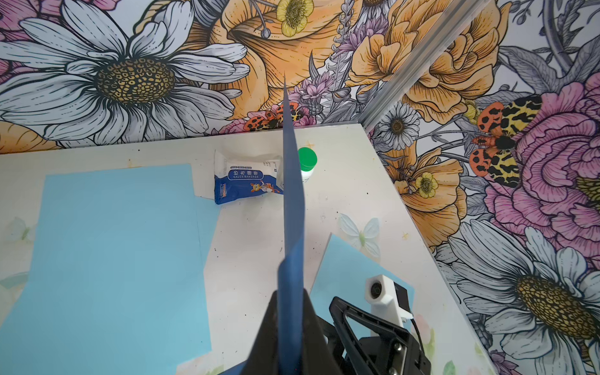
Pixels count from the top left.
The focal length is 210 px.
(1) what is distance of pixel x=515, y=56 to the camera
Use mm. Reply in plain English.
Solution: Maybe 388 millimetres.
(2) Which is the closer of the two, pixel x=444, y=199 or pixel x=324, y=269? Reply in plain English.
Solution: The closer one is pixel x=324, y=269.
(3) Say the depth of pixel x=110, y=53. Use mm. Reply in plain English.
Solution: The depth is 262 millimetres.
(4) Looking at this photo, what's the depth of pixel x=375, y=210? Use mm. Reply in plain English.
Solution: Its depth is about 532 millimetres.
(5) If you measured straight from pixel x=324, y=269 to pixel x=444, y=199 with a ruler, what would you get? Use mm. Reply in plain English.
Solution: Around 352 millimetres, point to point.
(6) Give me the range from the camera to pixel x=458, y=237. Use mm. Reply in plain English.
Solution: That's 535 millimetres.
